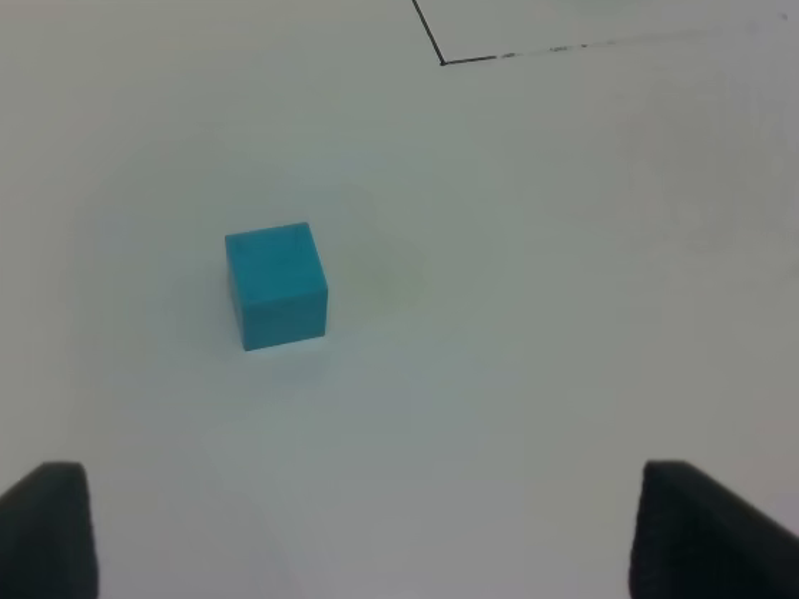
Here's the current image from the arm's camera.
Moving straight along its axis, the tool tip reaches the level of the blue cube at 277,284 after 24.1 cm.
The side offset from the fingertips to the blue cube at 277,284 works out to 3.3 cm to the left.
